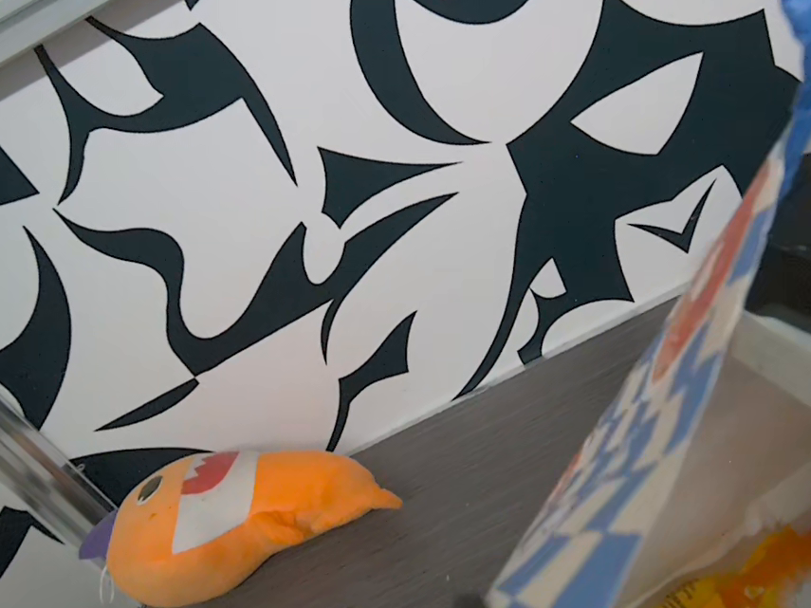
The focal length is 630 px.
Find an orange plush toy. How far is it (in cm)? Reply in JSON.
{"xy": [219, 510], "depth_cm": 47.2}
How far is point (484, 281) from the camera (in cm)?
57.3
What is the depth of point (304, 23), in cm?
45.9
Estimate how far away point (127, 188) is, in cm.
48.4
